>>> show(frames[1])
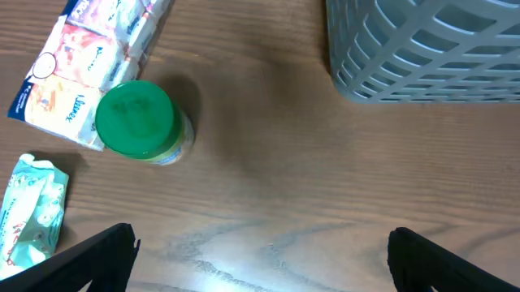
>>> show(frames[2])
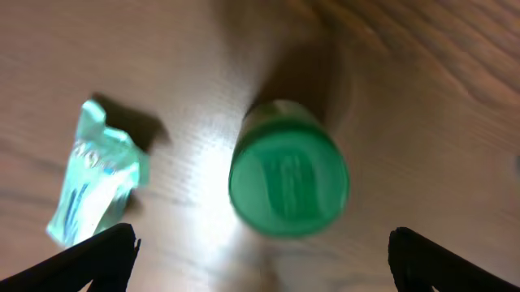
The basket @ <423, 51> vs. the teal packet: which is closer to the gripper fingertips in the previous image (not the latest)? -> the basket
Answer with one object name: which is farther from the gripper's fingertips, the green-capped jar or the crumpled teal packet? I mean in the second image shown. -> the crumpled teal packet
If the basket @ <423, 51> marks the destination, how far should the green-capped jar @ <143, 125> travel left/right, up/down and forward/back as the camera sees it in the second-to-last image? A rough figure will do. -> right by 8 in, up by 2 in, back by 3 in
